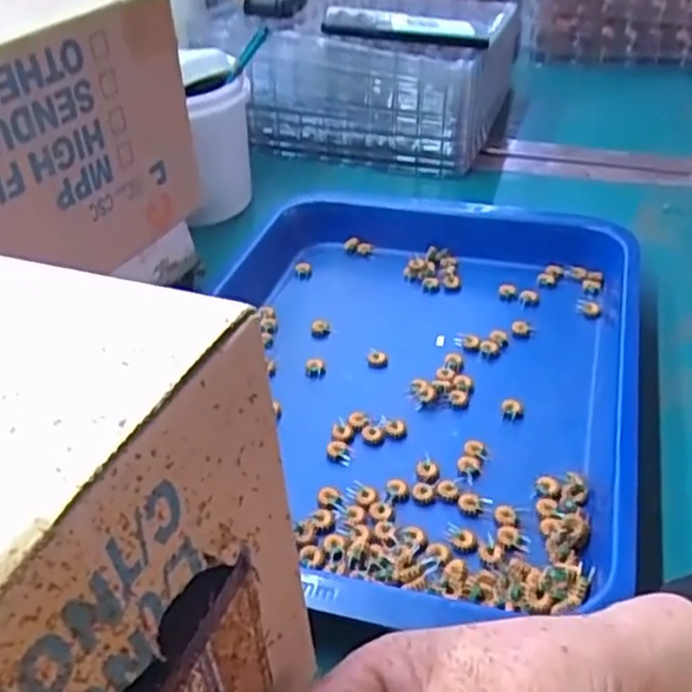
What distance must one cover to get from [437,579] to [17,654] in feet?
0.878

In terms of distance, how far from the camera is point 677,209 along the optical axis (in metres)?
0.663

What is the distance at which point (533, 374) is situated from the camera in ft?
1.637

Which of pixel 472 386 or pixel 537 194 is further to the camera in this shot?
pixel 537 194

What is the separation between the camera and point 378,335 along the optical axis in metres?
0.543

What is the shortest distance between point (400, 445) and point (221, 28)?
506mm

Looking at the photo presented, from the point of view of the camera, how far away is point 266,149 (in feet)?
2.618

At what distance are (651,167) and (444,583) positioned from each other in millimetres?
529

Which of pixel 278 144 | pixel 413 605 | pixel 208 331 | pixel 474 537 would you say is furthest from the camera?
pixel 278 144

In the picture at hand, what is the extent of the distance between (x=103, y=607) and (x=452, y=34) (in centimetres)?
71.6

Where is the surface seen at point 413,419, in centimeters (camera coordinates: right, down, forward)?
(4.3, 4.6, 47.2)

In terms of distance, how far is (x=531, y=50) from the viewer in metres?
1.046

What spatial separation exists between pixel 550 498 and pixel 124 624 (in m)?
0.307

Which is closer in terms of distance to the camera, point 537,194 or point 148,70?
point 148,70

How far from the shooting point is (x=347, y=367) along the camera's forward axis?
0.521m

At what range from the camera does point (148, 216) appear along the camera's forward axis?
524 millimetres

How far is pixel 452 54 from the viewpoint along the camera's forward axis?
2.354ft

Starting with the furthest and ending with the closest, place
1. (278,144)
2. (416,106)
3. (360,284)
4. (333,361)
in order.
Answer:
(278,144), (416,106), (360,284), (333,361)

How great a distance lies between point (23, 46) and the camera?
401 millimetres

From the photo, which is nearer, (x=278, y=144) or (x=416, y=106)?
(x=416, y=106)

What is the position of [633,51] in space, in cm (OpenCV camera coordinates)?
(38.2, -39.2, 99.2)

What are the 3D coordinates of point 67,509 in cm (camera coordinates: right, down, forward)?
(-4.8, 2.8, 13.3)

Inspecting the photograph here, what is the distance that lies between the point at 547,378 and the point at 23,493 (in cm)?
40.8
